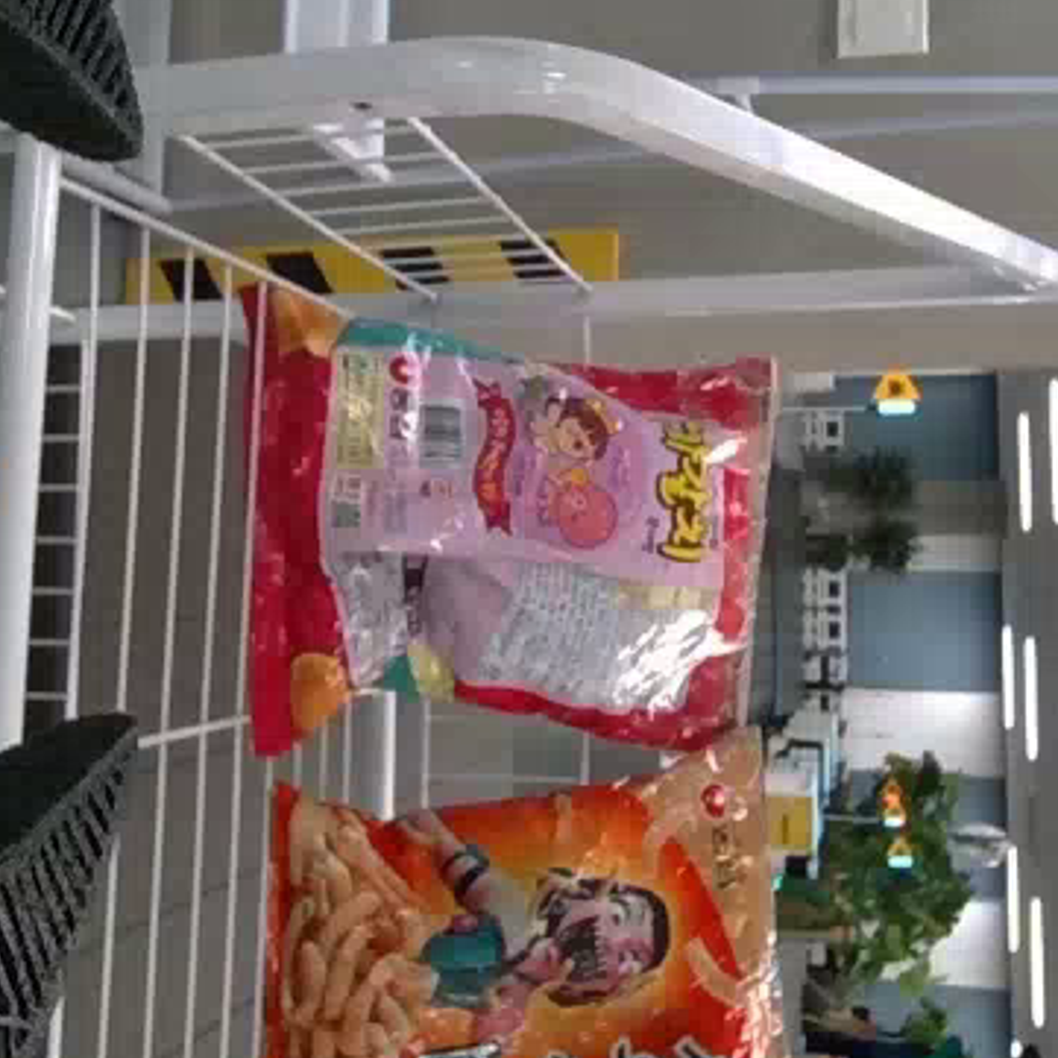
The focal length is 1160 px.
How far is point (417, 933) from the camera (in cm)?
43.4
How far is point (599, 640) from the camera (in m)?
0.459
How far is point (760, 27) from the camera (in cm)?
158.6
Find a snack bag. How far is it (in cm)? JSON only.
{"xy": [526, 971], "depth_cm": 43.9}
